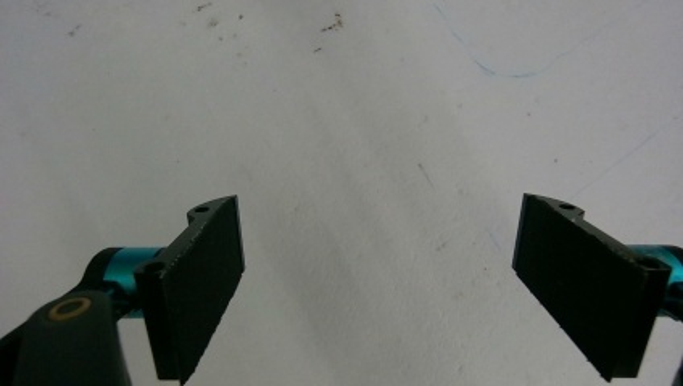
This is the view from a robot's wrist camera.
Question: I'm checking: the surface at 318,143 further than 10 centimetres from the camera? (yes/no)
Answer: yes

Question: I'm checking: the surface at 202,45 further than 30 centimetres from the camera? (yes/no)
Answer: no

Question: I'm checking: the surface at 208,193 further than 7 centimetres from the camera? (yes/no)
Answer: yes

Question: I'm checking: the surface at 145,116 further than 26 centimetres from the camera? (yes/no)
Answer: no

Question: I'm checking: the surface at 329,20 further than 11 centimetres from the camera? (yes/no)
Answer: yes

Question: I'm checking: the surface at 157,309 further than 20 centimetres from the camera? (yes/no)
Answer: no

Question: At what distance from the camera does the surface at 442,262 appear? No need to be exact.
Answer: 19 centimetres

